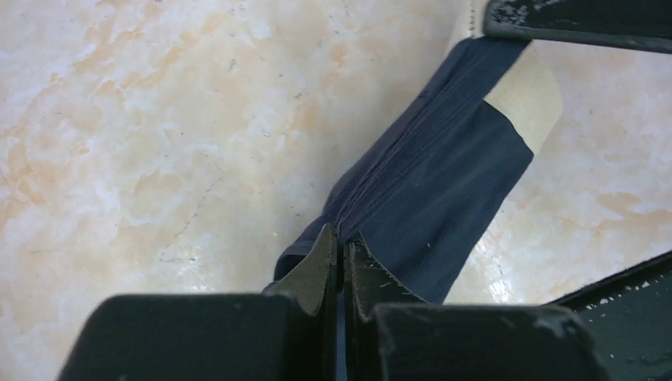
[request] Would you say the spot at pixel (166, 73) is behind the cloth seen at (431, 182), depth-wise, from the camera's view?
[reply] Yes.
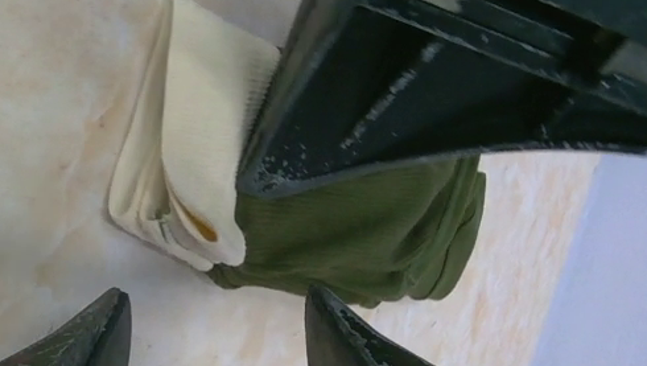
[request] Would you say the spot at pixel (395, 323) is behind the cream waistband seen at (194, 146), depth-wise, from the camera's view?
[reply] Yes.
